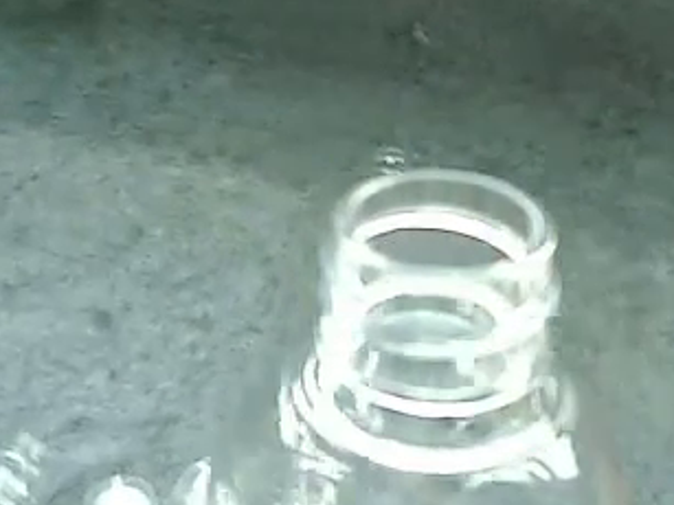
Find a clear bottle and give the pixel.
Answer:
(433, 459)

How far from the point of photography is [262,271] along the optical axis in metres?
0.31

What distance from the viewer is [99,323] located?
29.4 centimetres

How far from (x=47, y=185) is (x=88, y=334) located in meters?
0.07

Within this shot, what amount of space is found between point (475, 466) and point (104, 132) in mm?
283

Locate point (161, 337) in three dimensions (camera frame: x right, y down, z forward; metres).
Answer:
(-0.052, 0.025, 0.291)

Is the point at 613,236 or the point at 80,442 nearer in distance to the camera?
the point at 80,442

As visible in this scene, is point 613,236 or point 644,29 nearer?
point 613,236

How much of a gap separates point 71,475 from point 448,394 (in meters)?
0.19

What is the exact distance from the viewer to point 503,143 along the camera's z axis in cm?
34.6

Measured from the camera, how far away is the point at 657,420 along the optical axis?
0.873 ft

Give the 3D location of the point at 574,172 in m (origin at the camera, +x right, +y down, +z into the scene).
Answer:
(0.080, -0.027, 0.336)

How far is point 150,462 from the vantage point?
260mm

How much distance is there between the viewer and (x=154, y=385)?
0.28 meters

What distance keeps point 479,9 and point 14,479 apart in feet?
0.83

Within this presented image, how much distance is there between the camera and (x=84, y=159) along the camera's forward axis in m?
0.34

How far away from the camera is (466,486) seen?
0.10m

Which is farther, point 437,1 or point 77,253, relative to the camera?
point 437,1
